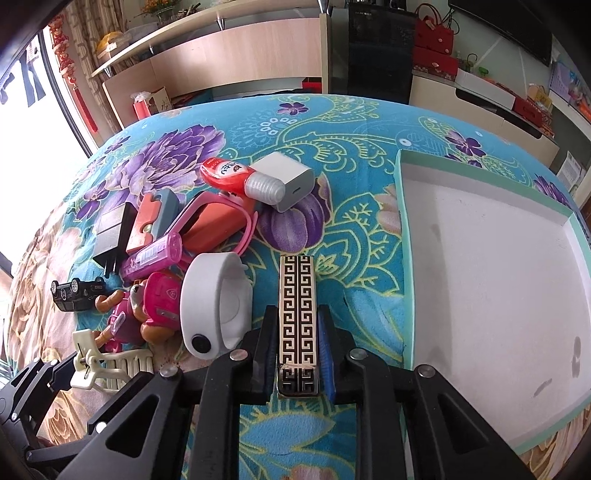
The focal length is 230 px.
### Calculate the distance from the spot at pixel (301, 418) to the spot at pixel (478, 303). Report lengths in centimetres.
~13.5 cm

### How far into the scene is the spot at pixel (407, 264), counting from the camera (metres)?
Roughly 0.115 m from the viewpoint.

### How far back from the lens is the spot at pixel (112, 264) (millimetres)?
Estimated at 145 mm.

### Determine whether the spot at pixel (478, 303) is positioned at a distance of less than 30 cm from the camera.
yep

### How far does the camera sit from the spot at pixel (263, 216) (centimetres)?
It's 17.6 cm away.

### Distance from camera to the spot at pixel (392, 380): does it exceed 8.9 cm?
nope

